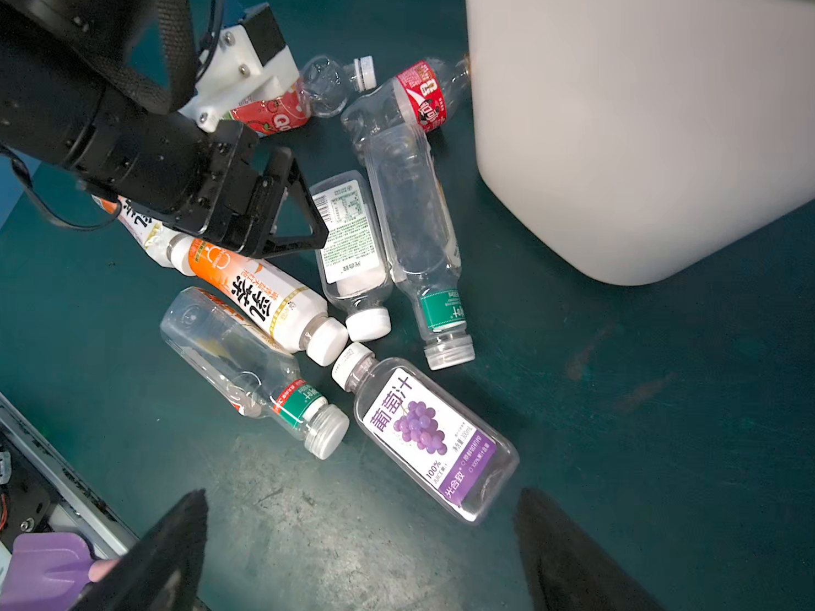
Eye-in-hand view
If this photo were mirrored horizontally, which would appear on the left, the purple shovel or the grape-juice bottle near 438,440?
The grape-juice bottle

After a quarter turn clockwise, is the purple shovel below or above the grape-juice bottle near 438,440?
Above

